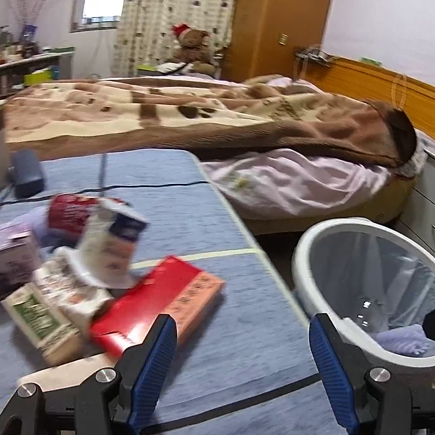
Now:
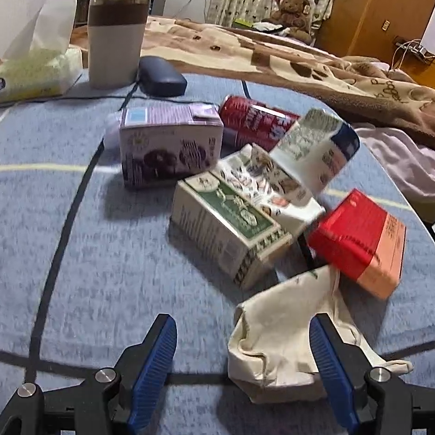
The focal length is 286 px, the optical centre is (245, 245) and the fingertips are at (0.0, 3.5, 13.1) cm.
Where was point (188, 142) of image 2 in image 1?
[10, 262]
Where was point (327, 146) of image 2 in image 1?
[104, 239]
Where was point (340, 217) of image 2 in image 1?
[127, 300]
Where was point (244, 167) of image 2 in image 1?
[58, 269]
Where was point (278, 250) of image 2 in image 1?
[64, 344]
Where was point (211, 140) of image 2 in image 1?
[24, 256]
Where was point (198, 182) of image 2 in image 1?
[15, 297]
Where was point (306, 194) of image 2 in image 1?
[93, 287]
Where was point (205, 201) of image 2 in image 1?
[17, 313]
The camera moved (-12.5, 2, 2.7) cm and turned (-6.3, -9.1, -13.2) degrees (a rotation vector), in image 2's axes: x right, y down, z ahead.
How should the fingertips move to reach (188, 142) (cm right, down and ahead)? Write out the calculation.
In image 1: (10, 262)
Lens distortion: too large to triangulate
Estimated depth ~ 18.0 cm
Right of the camera ~ -3.8 cm
Down from the camera ~ -6.9 cm
Offset = (right, down, depth) - fingertips = (-3.8, -6.9, 18.0) - (0.0, 3.5, 13.1) = (-3.8, -10.4, 4.9) cm
Between the fingers? no
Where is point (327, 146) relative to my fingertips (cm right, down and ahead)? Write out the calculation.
In image 1: (104, 239)
Lens distortion: too large to triangulate
Estimated depth ~ 18.4 cm
Right of the camera ~ 5.7 cm
Down from the camera ~ -6.9 cm
Offset = (right, down, depth) - fingertips = (5.7, -6.9, 18.4) - (0.0, 3.5, 13.1) = (5.7, -10.4, 5.3) cm
Between the fingers? no
